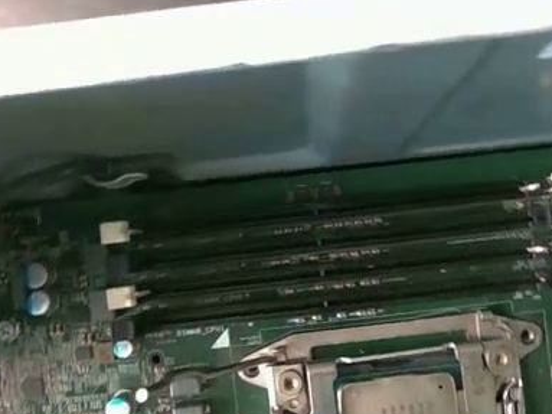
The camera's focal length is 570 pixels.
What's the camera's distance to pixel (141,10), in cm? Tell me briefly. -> The distance between the lens and pixel (141,10) is 4.7 centimeters.
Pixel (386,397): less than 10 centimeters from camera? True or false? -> False.
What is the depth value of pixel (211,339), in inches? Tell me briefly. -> Looking through the camera, pixel (211,339) is about 7.6 inches away.
